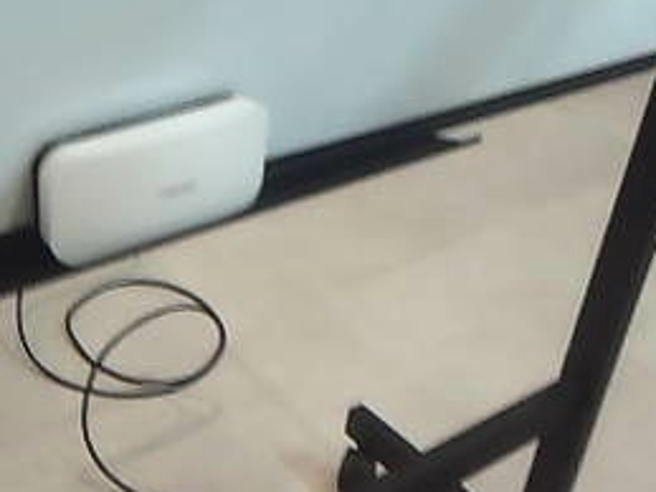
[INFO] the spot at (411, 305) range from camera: 177 centimetres.
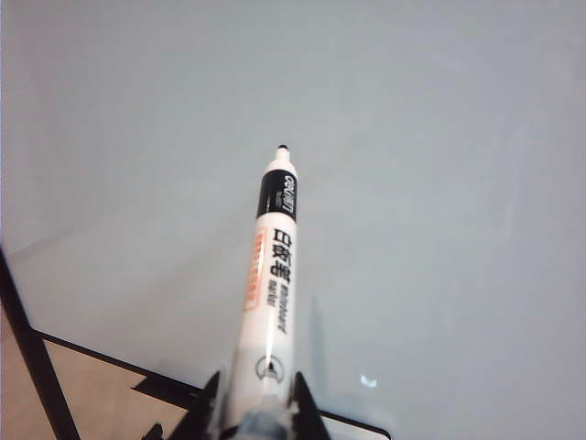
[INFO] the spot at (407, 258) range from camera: 45 centimetres.
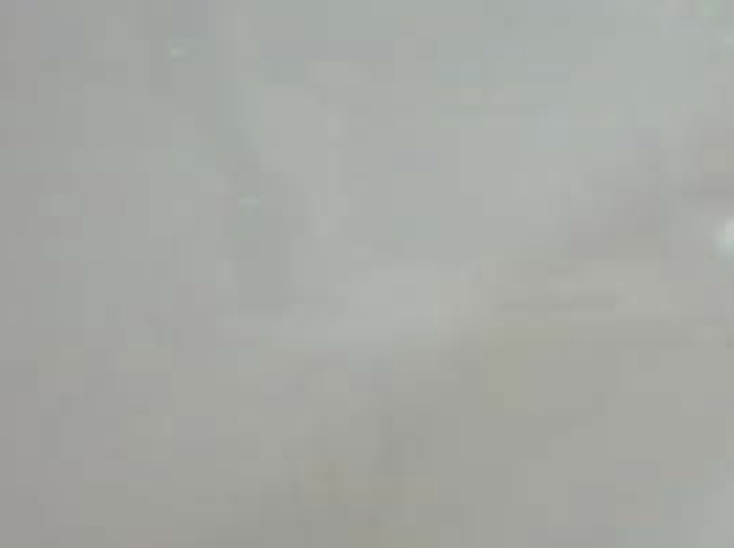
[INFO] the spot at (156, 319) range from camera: 63 centimetres.
